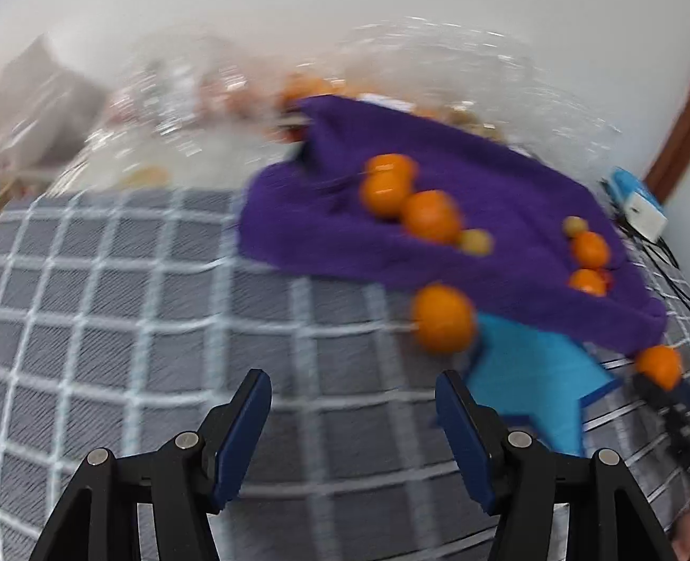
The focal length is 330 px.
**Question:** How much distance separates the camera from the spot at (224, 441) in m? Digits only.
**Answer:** 0.071

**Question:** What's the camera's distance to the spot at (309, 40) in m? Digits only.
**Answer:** 0.338

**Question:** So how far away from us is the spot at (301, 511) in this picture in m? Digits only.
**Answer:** 0.105

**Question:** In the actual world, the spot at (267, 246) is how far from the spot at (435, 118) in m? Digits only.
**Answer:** 0.271

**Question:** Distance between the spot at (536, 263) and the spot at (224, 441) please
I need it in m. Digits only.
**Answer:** 0.250

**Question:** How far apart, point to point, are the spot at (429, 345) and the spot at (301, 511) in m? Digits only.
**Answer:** 0.099

